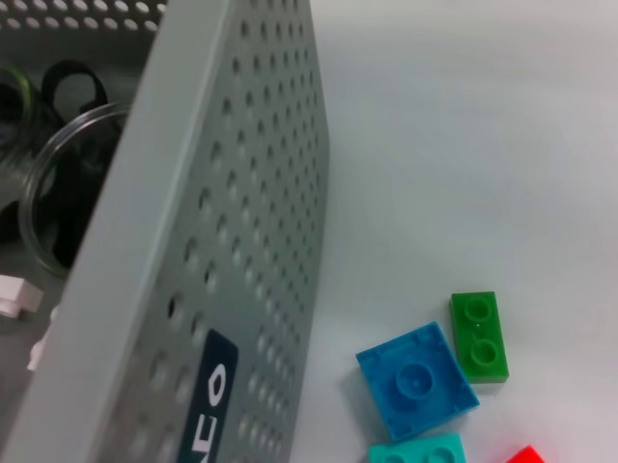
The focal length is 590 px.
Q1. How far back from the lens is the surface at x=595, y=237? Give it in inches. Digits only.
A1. 8.9

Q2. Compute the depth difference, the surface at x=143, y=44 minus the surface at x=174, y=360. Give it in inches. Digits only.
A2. 6.7

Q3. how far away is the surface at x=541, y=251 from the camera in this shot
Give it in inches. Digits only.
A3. 8.9

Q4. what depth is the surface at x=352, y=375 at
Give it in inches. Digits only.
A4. 8.6

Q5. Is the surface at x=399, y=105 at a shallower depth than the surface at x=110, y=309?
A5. No.

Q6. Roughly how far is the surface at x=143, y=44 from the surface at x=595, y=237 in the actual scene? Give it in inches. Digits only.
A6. 8.2

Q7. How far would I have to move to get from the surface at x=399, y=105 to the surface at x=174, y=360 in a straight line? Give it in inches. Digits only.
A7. 7.7

